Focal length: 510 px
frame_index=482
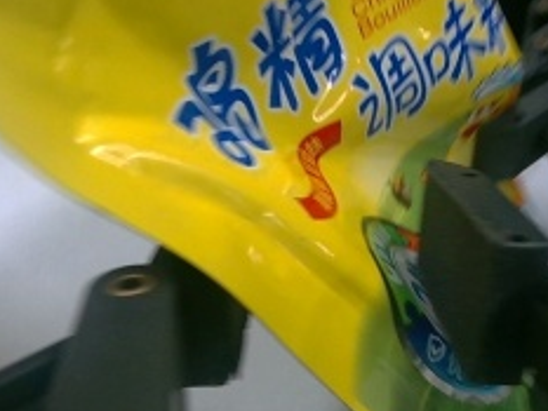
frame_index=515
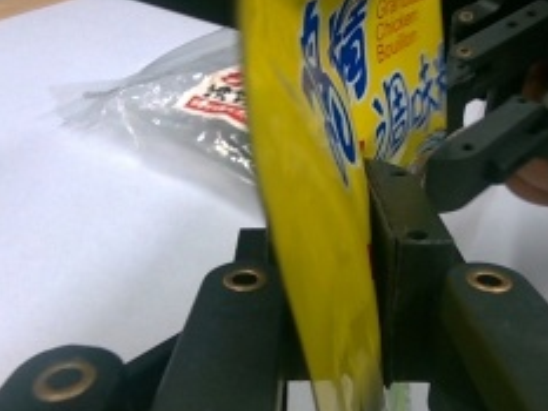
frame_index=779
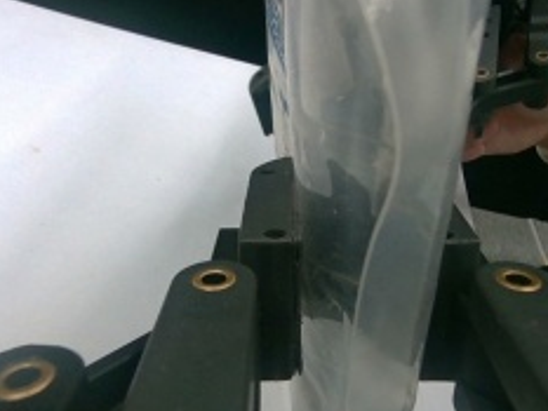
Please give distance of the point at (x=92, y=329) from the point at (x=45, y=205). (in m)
0.080 m

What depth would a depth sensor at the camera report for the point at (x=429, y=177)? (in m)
0.068 m

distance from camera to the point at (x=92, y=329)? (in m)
0.199 m

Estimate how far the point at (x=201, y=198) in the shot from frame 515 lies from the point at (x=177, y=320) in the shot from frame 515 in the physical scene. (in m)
0.093 m

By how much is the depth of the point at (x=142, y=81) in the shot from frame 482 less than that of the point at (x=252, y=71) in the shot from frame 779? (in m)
0.329 m

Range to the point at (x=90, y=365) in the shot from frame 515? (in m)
0.063 m

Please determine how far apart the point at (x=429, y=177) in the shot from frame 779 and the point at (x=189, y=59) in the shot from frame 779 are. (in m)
0.379 m

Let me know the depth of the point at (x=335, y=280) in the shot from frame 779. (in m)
0.080 m

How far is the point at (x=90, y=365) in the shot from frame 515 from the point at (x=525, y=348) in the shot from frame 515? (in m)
0.053 m

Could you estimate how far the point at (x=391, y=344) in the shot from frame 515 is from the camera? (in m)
0.082 m

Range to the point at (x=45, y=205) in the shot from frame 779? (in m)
0.250 m

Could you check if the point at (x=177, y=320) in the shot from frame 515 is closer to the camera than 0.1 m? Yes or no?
No

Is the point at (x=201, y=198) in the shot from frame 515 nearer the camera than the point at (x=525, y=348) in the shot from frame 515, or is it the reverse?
The point at (x=525, y=348) in the shot from frame 515

